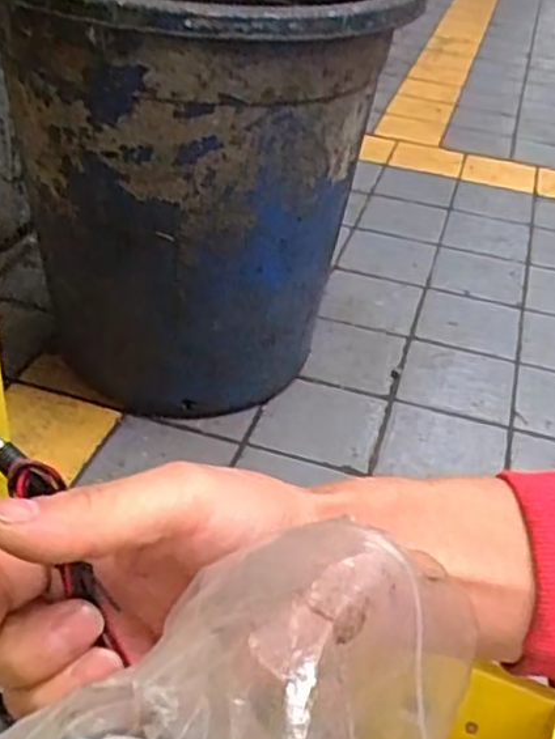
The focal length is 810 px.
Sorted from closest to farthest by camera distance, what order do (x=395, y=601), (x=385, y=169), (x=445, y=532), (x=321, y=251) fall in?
(x=395, y=601) < (x=445, y=532) < (x=321, y=251) < (x=385, y=169)

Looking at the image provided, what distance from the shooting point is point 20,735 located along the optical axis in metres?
0.195

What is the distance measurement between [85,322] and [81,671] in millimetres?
687

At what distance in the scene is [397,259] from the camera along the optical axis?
1389mm

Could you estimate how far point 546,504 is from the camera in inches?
12.81

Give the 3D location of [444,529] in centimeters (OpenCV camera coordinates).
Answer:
(6.5, 6.2, 31.4)

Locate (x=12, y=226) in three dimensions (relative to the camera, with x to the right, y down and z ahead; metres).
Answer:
(-0.398, -0.214, 1.211)

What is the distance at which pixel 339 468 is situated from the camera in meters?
0.973

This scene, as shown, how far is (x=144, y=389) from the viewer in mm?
977

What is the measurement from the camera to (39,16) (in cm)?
67.5

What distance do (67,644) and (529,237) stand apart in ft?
4.550

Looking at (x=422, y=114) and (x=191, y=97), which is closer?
(x=191, y=97)

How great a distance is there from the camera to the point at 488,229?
1515mm

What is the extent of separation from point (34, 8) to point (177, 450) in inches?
20.01

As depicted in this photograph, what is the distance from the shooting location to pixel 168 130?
74.9cm

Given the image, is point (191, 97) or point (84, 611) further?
point (191, 97)

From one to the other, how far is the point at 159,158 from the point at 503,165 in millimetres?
1175

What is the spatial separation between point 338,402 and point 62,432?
1.179ft

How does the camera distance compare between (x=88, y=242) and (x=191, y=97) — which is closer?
(x=191, y=97)

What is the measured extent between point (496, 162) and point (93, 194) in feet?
3.927

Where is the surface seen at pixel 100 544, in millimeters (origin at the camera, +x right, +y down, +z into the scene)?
(-54, 54, 245)

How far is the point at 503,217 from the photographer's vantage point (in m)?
1.551

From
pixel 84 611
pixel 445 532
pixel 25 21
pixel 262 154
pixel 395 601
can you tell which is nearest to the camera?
pixel 395 601
